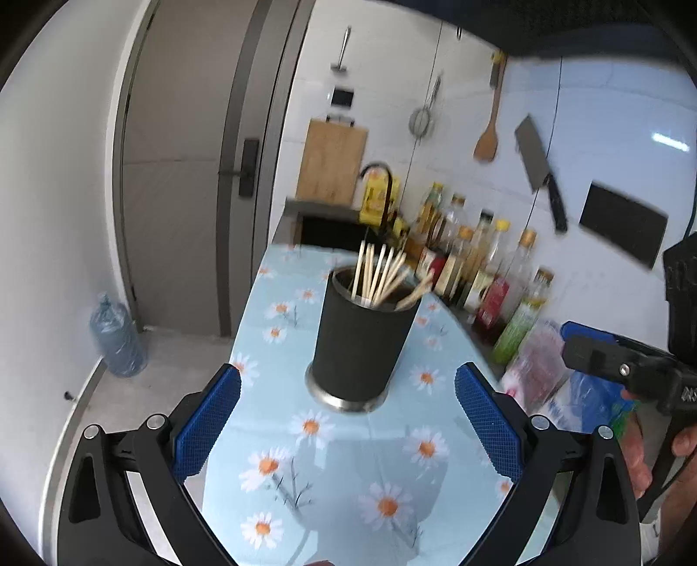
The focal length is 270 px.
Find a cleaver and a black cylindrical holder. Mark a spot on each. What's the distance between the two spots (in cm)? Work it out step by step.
Cleaver: pixel (531, 148), depth ~ 43.9 cm
Black cylindrical holder: pixel (361, 338), depth ~ 27.7 cm
Difference across the image ~ 54.1 cm
Depth difference = 43.9 - 27.7 = 16.2 cm
Distance = sqrt(difference across the image**2 + depth difference**2) = sqrt(54.1**2 + 16.2**2) = 56.5 cm
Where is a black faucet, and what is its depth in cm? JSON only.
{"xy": [366, 170], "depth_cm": 95.6}
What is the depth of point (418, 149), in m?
1.065
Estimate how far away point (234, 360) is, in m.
0.353
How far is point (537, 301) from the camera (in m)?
0.411
